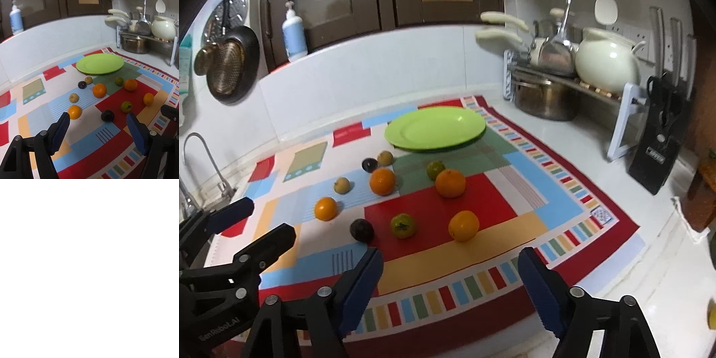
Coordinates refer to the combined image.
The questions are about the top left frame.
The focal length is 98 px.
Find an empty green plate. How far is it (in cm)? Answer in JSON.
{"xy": [99, 63], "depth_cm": 46.5}
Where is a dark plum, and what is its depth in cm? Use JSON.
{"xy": [107, 115], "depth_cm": 21.2}
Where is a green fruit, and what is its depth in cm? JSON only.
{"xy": [126, 107], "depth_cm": 22.3}
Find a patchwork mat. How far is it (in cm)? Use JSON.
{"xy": [35, 123], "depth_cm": 22.3}
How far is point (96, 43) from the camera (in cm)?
57.2
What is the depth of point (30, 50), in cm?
36.0
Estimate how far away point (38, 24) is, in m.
0.359
